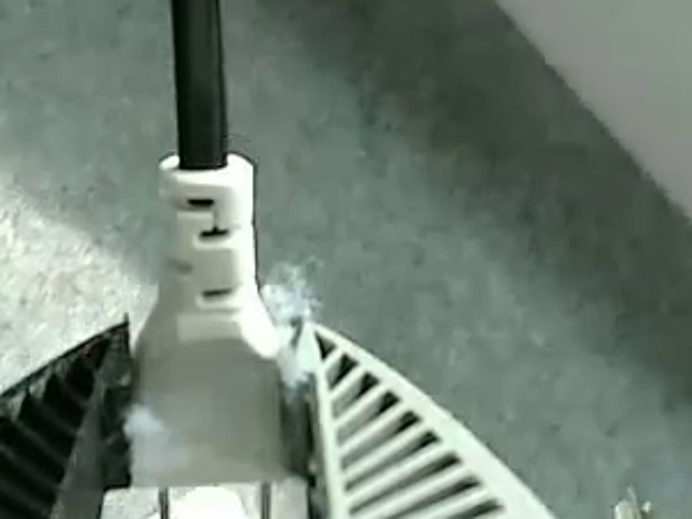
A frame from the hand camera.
Prompt: In the actual world, the spot at pixel (509, 510) is how far from the spot at pixel (642, 184)? A rough figure will do.
Response: 18 inches

Prompt: which one is more distant the spot at pixel (509, 510) or the spot at pixel (47, 207)
Response: The spot at pixel (47, 207)

Prompt: need distance the spot at pixel (47, 207) to the spot at pixel (674, 244)
A rough figure will do.
Response: 14 inches

Prompt: Is the spot at pixel (649, 173) farther from the camera than the spot at pixel (405, 24)? (yes/no)
Response: Yes

Prompt: What's the range from the camera to the spot at pixel (674, 244)? A rough figure will do.
Response: 22 inches

Prompt: Please tell me the depth of the spot at pixel (642, 184) as seen from the camera. A rough figure will do.
Response: 21 inches

Prompt: So how far is the spot at pixel (649, 173) from the spot at pixel (665, 380)? A rough figure will do.
Response: 4 inches

